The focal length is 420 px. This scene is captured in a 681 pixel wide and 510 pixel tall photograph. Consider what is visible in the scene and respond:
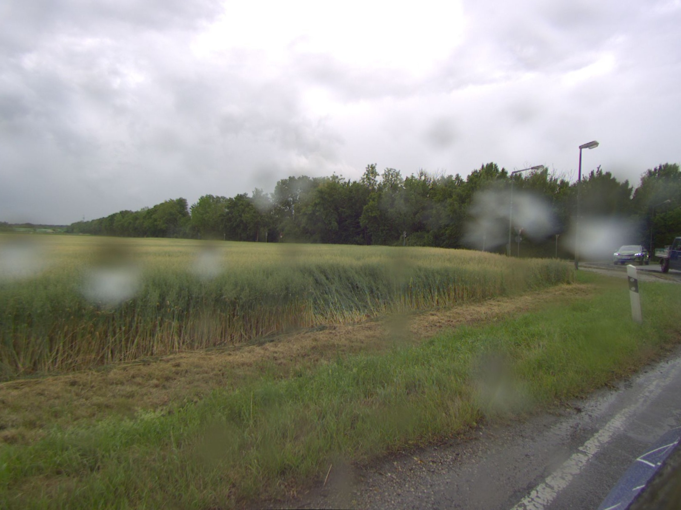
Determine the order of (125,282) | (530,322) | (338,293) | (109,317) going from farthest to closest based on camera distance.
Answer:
(338,293) → (530,322) → (125,282) → (109,317)

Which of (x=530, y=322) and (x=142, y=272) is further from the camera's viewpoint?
(x=530, y=322)

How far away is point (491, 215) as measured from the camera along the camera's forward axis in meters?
55.0

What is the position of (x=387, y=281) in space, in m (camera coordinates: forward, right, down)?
(10.90, 1.18, 0.64)

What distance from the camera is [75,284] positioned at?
548cm

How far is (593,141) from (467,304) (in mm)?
15295

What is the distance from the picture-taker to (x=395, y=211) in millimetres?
65441

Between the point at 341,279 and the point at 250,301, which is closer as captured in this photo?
the point at 250,301

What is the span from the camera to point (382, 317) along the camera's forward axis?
354 inches

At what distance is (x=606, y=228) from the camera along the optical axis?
49033mm

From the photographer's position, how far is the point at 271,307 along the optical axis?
24.3ft

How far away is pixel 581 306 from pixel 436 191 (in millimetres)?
62309

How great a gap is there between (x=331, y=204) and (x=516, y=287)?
219 feet

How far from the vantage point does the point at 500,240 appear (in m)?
57.4

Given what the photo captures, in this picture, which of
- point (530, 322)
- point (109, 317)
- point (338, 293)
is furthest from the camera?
point (338, 293)

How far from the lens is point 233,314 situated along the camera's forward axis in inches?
275

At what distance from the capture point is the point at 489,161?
192 feet

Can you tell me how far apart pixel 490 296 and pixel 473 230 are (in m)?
50.1

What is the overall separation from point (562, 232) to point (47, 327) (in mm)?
55051

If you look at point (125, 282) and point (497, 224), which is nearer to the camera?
point (125, 282)

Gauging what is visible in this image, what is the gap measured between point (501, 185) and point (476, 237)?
23.5 feet

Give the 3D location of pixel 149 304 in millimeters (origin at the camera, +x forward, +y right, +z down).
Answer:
(5837, -2710, 676)

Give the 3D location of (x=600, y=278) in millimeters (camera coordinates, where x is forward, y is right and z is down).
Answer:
(17528, 10278, 903)
